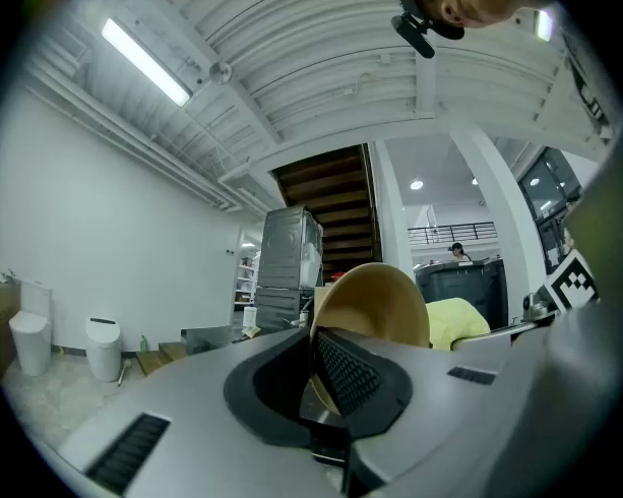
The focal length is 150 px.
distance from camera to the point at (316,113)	1.29 metres
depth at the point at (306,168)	1.85 metres
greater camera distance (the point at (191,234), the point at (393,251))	the point at (191,234)
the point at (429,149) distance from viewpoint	1.79 metres
